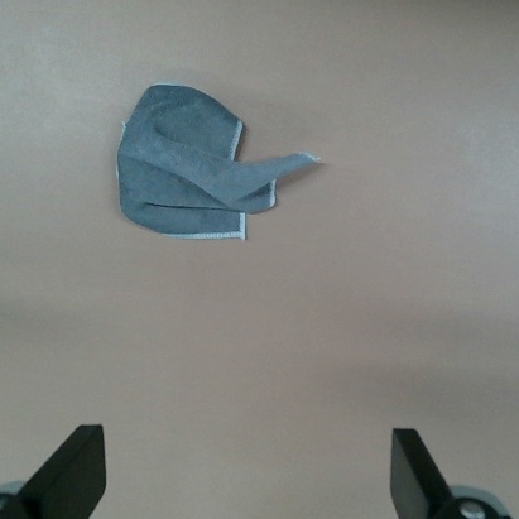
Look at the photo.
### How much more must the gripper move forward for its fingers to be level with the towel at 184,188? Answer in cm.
39.4

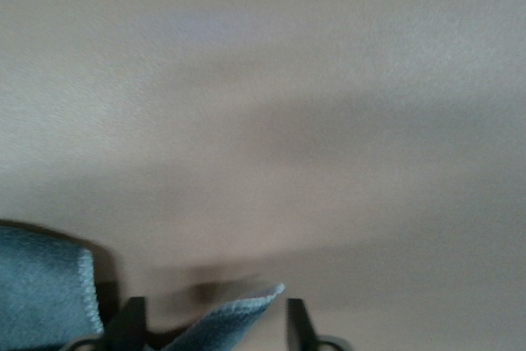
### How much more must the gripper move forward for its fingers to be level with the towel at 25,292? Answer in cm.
0.5

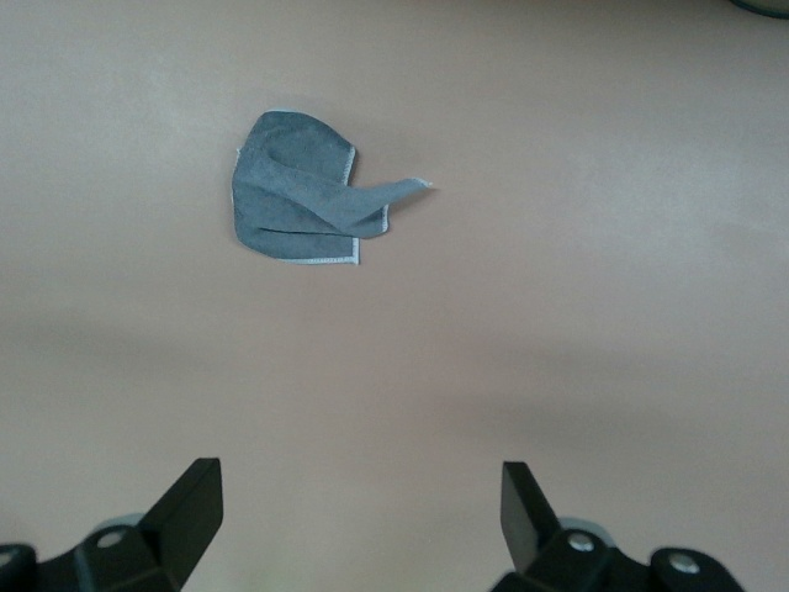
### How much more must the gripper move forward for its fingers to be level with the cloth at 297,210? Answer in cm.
38.9

